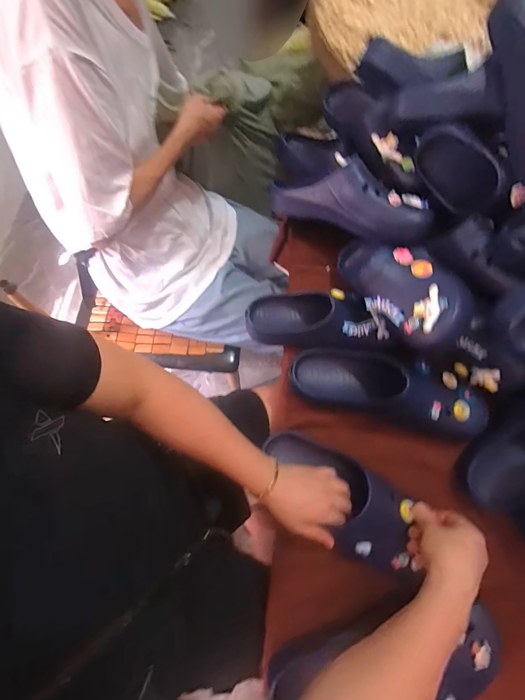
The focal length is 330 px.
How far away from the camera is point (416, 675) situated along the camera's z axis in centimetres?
27.6

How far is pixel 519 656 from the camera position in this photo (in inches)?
17.04

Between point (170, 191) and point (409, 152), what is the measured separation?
0.475 metres

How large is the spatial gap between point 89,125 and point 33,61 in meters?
0.079

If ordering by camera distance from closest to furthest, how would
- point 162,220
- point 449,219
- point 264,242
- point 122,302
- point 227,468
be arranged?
point 227,468
point 449,219
point 162,220
point 122,302
point 264,242

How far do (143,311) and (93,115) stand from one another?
0.371m

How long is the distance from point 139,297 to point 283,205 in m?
0.358

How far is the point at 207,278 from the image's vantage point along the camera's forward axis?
0.744m

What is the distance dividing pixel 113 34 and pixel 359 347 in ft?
1.927

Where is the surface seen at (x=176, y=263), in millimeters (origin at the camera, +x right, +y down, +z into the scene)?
(-189, -190, 716)

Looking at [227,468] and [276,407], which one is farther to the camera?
[276,407]

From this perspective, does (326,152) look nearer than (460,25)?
Yes

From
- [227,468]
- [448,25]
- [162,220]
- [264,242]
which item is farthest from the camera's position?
[448,25]

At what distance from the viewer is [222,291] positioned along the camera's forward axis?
71.9 cm

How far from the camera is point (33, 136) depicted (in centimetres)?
50.6

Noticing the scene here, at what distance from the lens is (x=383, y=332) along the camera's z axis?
0.543 m

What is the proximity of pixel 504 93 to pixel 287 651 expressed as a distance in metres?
0.836

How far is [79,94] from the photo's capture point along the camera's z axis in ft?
1.361

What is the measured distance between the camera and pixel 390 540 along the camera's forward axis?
0.442m

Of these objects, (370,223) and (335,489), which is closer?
(335,489)

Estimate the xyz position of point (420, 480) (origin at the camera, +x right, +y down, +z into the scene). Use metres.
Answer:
(0.261, 0.216, 0.539)

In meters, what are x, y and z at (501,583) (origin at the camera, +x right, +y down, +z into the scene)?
(0.341, 0.334, 0.467)

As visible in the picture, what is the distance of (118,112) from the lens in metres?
0.460
